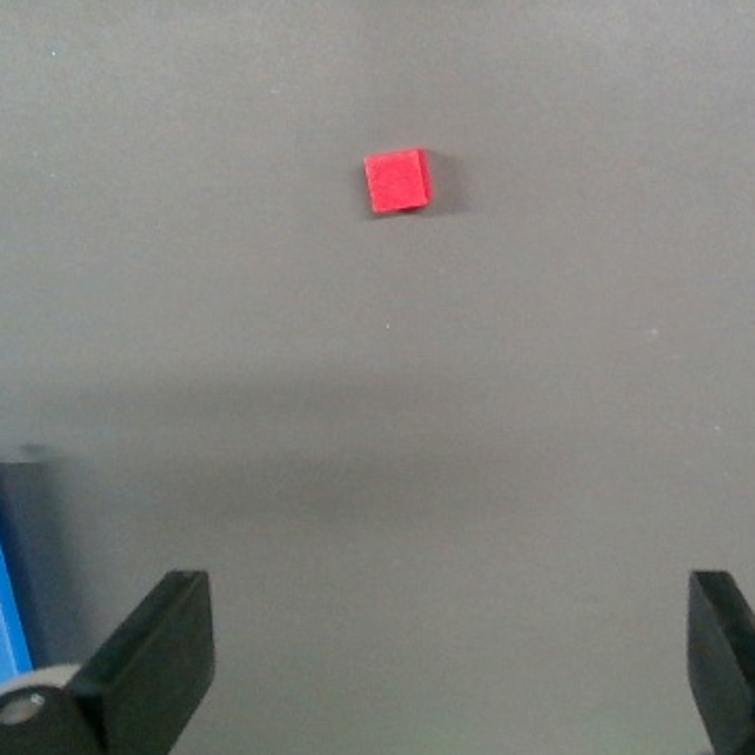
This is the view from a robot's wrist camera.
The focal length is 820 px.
The estimated width of the red cube at <400, 175> is 4.0 cm.
